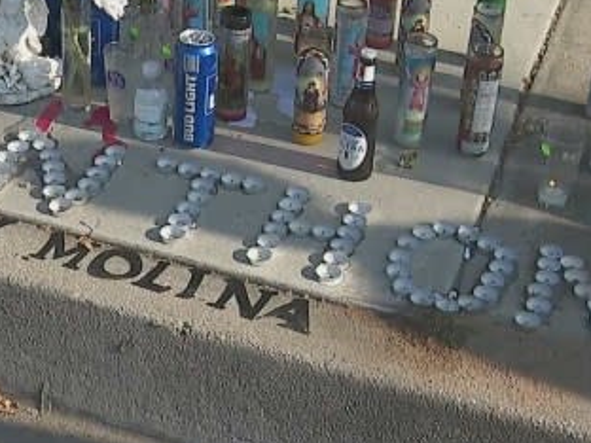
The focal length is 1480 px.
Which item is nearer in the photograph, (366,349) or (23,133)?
(366,349)

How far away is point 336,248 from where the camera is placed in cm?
317

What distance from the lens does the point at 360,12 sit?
3.55 metres

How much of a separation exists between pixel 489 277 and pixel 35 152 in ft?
3.55

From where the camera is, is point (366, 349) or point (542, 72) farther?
point (542, 72)

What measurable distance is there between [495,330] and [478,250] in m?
0.27

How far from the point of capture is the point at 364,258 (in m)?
3.16

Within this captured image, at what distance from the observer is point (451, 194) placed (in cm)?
338

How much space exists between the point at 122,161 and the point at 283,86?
1.81 ft

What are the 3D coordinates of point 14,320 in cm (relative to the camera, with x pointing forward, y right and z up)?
(305, -58, -21)

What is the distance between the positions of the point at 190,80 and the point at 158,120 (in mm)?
152

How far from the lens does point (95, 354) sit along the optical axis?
302 cm

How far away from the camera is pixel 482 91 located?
340 cm

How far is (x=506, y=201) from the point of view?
338cm

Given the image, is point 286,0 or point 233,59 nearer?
point 233,59

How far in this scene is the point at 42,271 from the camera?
120 inches

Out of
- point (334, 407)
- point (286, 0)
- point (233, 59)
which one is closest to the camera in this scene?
point (334, 407)

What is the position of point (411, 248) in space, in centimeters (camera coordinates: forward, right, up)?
(319, 25, -6)

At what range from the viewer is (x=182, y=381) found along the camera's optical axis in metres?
2.98

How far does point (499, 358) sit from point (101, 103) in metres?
1.22

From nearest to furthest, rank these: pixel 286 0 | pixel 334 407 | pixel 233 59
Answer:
pixel 334 407 → pixel 233 59 → pixel 286 0

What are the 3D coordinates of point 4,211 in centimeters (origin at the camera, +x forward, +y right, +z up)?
(321, -64, 2)

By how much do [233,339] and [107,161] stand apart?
665mm
